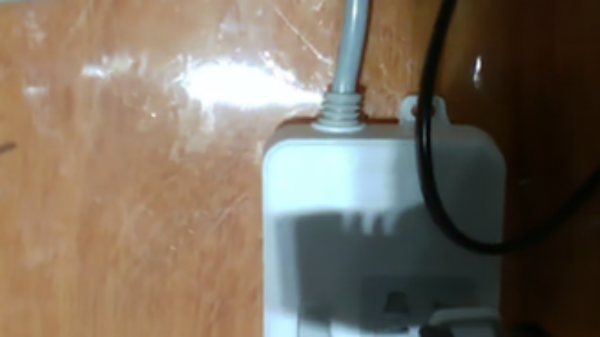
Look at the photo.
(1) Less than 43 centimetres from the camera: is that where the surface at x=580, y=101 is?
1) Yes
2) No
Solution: 1
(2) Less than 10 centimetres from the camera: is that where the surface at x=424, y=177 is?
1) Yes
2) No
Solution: 2
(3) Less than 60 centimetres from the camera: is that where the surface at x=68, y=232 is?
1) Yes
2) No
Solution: 1
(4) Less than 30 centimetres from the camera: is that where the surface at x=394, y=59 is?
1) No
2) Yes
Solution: 2
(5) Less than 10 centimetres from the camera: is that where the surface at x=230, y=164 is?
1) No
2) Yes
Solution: 1
